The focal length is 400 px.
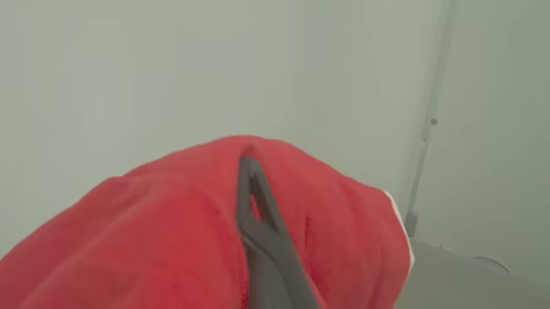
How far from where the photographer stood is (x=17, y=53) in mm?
375

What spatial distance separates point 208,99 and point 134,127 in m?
0.114

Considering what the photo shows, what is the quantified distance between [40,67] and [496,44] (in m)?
0.912

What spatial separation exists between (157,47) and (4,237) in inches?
11.26

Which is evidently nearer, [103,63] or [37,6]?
[37,6]

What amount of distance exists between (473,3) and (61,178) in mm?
908

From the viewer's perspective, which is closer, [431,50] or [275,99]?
[275,99]

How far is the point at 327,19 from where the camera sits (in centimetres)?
69.8

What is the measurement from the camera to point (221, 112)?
0.582 meters

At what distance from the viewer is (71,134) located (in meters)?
0.444

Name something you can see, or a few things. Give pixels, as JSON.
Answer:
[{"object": "red garment", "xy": [129, 284]}]

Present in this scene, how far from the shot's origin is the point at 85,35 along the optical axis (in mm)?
419

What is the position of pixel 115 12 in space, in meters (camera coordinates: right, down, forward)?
(-0.182, -0.162, 0.432)

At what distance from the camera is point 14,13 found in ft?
1.182

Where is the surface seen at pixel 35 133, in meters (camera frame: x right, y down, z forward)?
(-0.265, -0.023, 0.415)

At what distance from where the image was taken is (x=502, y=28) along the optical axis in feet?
2.973

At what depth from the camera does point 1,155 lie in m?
0.395
